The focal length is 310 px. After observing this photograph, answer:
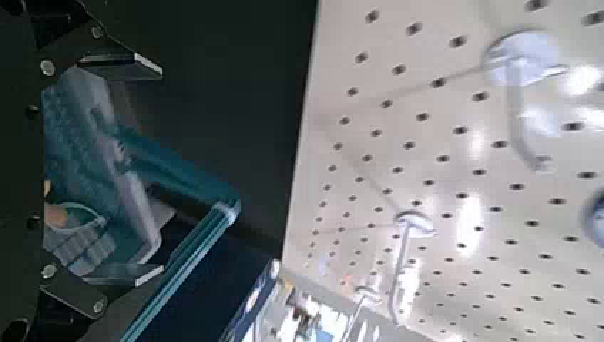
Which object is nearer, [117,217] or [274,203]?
[117,217]

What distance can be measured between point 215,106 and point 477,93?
264 millimetres

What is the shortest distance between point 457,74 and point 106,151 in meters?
0.269

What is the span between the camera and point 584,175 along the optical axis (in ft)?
0.693

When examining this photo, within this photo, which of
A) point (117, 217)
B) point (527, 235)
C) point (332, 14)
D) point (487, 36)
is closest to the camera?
point (487, 36)

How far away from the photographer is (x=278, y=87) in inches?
11.76

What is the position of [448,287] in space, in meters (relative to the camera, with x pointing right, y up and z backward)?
(0.163, -0.128, -0.348)

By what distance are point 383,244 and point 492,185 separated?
13.8 centimetres

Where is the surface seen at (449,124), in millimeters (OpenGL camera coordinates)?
(109, 37, -230)

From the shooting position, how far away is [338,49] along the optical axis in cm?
23.2

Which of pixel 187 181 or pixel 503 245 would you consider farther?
pixel 503 245

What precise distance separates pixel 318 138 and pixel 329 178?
0.048 m

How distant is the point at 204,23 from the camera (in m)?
0.288

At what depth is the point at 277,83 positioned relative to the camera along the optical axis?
29.6 cm

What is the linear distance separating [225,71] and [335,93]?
0.127 meters

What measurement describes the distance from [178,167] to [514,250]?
0.293 m

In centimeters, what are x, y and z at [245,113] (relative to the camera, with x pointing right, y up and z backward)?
(-6.4, 6.8, -34.0)

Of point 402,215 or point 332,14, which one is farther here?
point 402,215

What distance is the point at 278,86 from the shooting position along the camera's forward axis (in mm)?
298

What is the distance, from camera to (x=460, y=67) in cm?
20.3

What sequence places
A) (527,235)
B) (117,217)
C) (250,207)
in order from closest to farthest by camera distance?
(527,235)
(117,217)
(250,207)

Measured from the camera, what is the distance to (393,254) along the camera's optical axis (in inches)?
13.87

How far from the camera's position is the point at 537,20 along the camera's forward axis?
0.563ft
